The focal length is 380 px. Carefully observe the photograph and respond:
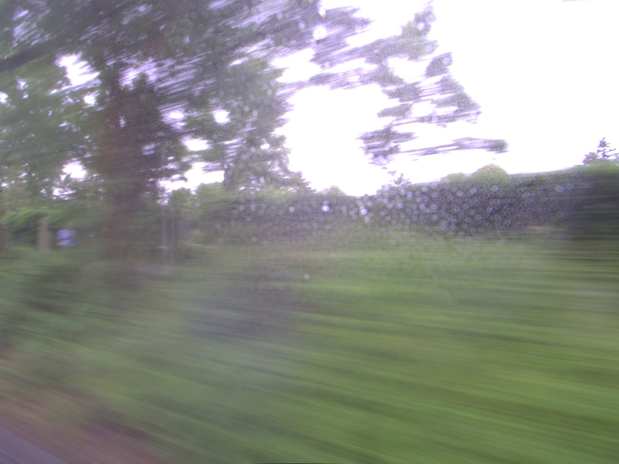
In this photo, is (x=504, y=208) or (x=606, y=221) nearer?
(x=606, y=221)

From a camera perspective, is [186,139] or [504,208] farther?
[504,208]

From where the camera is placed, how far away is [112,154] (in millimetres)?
4843

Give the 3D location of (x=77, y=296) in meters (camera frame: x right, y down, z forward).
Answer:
(-2.48, 0.66, 3.95)

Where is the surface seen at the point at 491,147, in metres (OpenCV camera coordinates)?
(6.17, -2.74, 13.20)

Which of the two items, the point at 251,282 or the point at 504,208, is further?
the point at 504,208

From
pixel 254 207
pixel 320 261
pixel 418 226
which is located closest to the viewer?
pixel 320 261

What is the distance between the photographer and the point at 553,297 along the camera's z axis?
2.76 m

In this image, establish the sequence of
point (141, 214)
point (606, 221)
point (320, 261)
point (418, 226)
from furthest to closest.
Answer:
1. point (418, 226)
2. point (606, 221)
3. point (141, 214)
4. point (320, 261)

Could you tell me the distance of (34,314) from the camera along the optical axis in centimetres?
426

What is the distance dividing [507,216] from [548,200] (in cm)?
91

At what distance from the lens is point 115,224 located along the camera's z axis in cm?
480

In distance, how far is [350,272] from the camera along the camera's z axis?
7.41 ft

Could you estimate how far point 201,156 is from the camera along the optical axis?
46.7 ft

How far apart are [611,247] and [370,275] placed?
8.34 metres

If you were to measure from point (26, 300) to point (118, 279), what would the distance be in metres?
1.01

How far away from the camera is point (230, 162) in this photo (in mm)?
15409

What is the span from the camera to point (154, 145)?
5.08 metres

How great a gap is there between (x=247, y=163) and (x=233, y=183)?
3.93 feet

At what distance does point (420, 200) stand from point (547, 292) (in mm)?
7566

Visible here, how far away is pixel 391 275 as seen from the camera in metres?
2.19

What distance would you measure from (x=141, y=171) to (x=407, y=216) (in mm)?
7098

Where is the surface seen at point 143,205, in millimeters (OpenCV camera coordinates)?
(-2111, -322, 4761)
